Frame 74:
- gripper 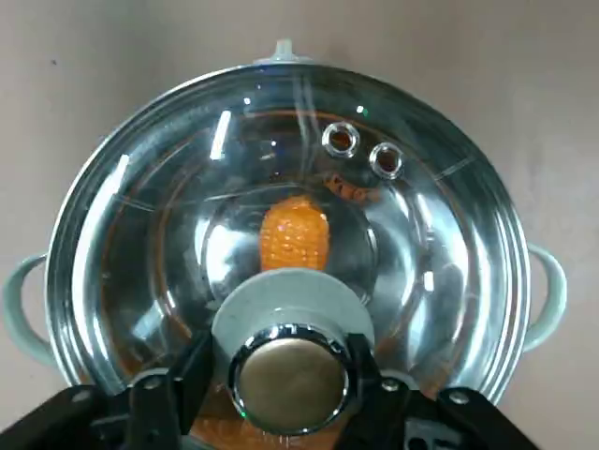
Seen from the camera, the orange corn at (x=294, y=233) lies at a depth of 21 centimetres.
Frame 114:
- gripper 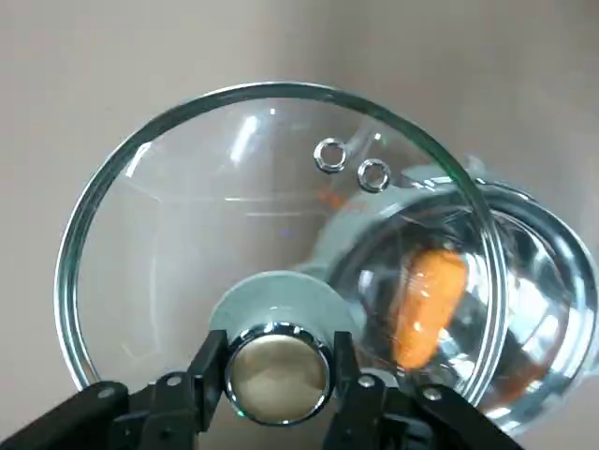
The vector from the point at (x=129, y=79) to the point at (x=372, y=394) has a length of 41 centimetres.
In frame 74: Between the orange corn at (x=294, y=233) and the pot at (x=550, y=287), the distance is 15 centimetres.
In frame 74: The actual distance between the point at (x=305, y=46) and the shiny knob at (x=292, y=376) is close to 25 centimetres.
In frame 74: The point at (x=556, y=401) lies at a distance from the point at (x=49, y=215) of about 50 centimetres.
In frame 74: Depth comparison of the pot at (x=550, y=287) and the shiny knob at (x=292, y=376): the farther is the pot.
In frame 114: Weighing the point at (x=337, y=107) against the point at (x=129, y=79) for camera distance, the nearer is the point at (x=337, y=107).
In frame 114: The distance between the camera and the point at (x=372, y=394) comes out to 10 centimetres.
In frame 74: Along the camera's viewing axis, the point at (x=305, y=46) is 28 centimetres out.
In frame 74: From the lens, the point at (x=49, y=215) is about 30 centimetres away.
